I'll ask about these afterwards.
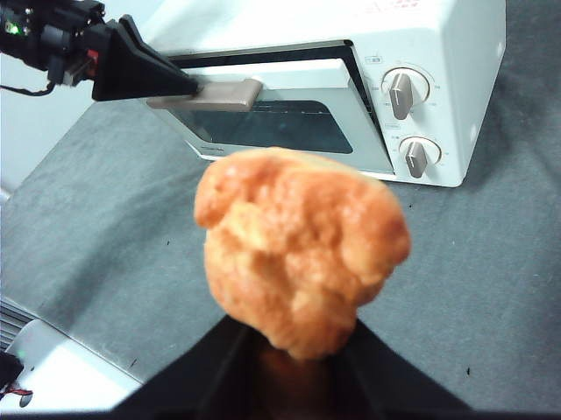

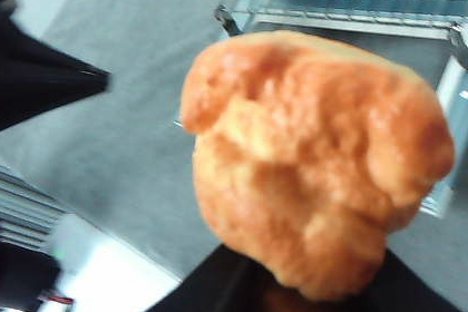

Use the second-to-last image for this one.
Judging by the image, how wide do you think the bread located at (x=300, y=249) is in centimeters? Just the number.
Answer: 4.6
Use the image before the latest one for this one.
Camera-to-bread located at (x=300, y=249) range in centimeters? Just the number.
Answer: 8.1
